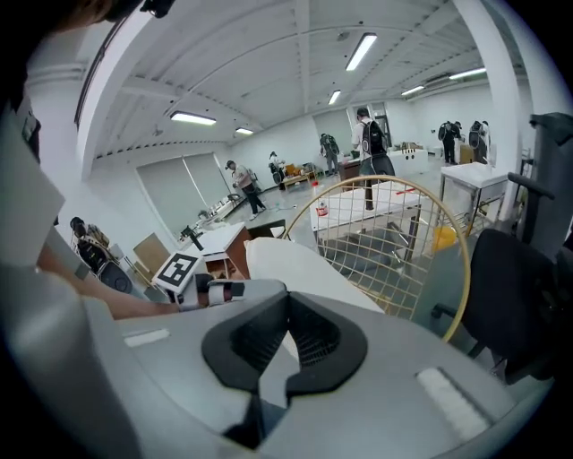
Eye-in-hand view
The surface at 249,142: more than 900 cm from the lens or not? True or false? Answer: false
